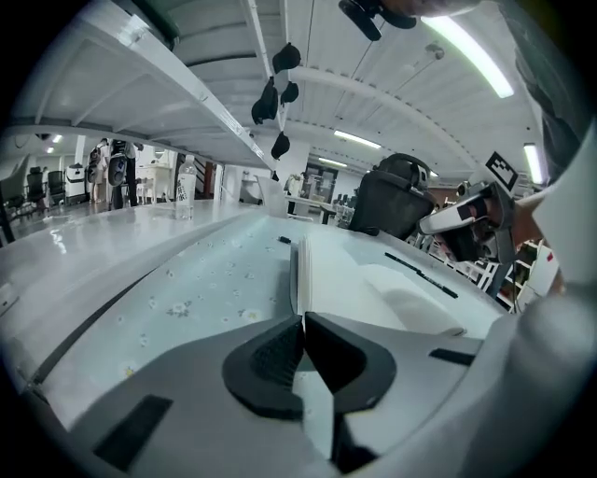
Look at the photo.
Let me know whether the spot at (193, 256) is farther from the camera than 50 cm.
a) No b) Yes
a)

Estimate the distance between the camera and the spot at (396, 140).
a) 193.2 cm b) 282.6 cm
b)

Length of the straight line joining the spot at (376, 196) and the spot at (396, 140)?
a) 233.3 cm b) 393.5 cm
b)

Please report the distance between the lens and the spot at (227, 155).
a) 13.6 cm b) 46.8 cm c) 25.2 cm d) 86.8 cm
d)

What's the camera depth reading for the spot at (302, 126)?
a) 343.0 cm b) 1255.9 cm c) 656.3 cm
a)

